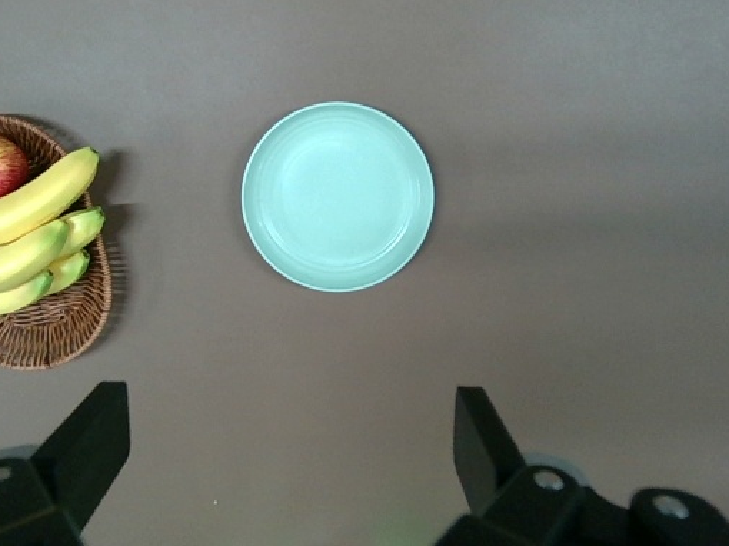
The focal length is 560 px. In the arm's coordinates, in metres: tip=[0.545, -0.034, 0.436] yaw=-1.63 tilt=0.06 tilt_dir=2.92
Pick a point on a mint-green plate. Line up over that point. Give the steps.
Mint-green plate: at (338, 195)
Going straight down, the gripper lands at: (322, 207)
Offset right in the image ≈ 0.017 m
Offset up in the image ≈ 0.014 m
Image right, in the arm's axes = (cos(yaw), sin(yaw)) = (cos(-1.63), sin(-1.63)) = (-0.059, -0.998)
Image up, in the arm's axes = (-sin(yaw), cos(yaw)) = (0.998, -0.059)
Move = offset right · image right + offset up · image up = 0.017 · (-0.059, -0.998) + 0.014 · (0.998, -0.059) = (0.013, -0.018) m
Target = tip + move = (0.545, -0.034) + (0.013, -0.018) = (0.558, -0.052) m
Length of the move = √(0.013² + (-0.018)²) = 0.022 m
Lined up already (within 0.02 m)? 0.022 ≥ 0.02, so no
